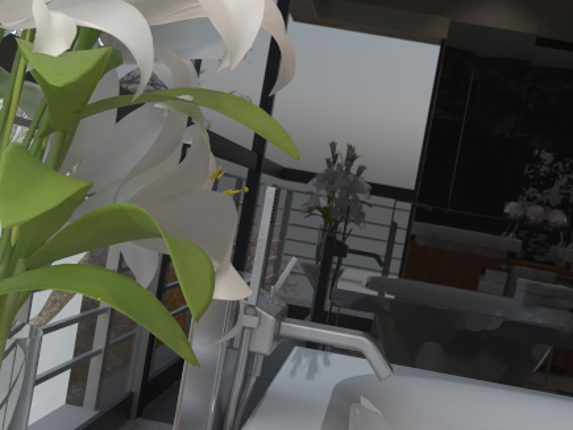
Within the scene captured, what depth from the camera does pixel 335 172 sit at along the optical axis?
13.4ft

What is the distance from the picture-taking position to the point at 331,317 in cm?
410

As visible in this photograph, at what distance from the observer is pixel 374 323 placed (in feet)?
13.4

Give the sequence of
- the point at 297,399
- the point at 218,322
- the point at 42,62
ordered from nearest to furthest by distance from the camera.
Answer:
the point at 42,62, the point at 218,322, the point at 297,399

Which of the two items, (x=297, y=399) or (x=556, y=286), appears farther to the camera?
(x=556, y=286)

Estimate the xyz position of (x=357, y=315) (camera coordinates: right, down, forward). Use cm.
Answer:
(25, 35, 409)

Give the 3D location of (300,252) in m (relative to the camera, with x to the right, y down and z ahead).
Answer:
(0.05, 0.13, 4.11)

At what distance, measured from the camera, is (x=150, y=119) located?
91 cm

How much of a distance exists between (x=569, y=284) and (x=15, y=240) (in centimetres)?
341

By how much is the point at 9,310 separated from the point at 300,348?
209 cm

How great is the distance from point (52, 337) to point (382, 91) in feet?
4.61

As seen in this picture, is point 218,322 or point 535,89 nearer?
point 218,322

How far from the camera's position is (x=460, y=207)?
4.06m

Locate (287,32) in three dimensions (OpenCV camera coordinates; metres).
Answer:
(0.00, -0.63, 4.11)

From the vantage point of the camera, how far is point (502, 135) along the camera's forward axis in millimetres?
4052

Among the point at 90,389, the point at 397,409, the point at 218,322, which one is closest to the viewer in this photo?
the point at 218,322

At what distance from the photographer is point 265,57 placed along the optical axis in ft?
13.5

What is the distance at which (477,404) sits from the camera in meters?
2.71

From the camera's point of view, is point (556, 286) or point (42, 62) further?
point (556, 286)

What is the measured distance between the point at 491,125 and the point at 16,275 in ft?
11.2

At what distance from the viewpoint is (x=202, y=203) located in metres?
0.81

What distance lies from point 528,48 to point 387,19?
493mm

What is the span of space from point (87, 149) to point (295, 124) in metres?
3.22
